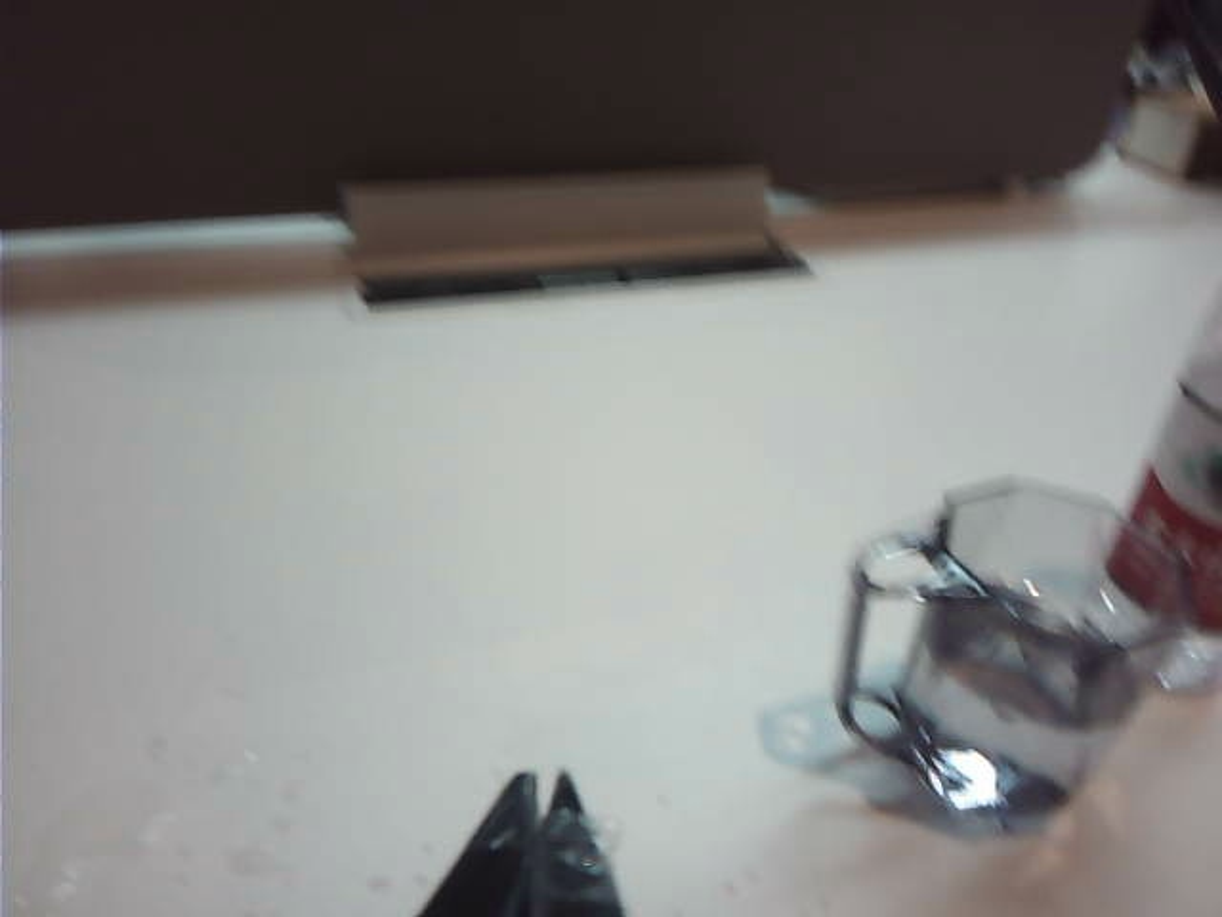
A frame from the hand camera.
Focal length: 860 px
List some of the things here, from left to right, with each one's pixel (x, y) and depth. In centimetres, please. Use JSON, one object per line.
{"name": "black computer monitor", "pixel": [111, 109], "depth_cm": 63.6}
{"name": "clear glass mug", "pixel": [955, 587], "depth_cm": 28.1}

